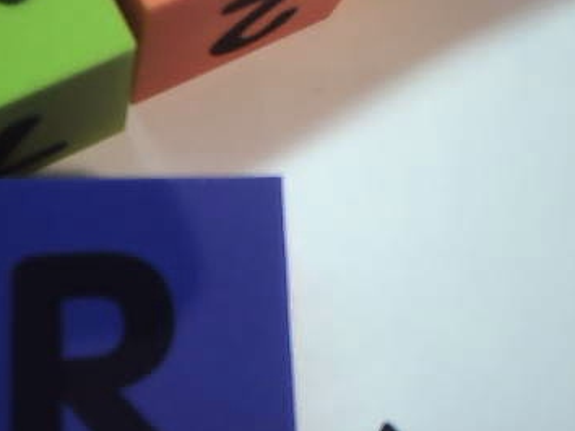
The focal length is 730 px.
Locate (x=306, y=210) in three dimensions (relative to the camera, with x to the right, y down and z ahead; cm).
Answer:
(0.4, -0.1, 16.1)

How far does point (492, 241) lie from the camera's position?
17.1cm

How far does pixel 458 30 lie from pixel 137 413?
0.12 meters

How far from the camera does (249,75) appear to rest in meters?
0.16

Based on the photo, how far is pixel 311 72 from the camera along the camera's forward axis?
166mm

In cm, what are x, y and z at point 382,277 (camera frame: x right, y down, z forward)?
(2.0, 1.3, 16.3)

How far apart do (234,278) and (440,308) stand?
7.5 cm

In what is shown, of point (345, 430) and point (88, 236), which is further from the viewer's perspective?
point (345, 430)

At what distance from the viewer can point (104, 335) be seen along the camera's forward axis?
9.8 centimetres

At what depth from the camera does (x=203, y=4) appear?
0.383 ft

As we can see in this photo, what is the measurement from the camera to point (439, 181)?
0.558 feet

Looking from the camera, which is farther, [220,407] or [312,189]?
[312,189]

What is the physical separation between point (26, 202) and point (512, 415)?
0.379 feet

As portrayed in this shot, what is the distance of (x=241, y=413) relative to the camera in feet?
0.33

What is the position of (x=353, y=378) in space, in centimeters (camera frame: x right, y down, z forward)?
(1.3, 3.3, 15.9)

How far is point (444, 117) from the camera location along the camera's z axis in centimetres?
17.3

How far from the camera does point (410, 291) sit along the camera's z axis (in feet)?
0.54

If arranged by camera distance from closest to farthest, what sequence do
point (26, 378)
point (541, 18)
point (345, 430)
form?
point (26, 378) < point (345, 430) < point (541, 18)

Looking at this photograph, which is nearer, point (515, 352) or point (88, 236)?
point (88, 236)

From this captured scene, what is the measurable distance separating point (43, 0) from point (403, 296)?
9.9 centimetres

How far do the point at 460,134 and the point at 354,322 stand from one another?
0.165ft

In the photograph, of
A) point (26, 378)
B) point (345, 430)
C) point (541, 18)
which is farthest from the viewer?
point (541, 18)

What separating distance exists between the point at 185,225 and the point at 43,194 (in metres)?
0.02
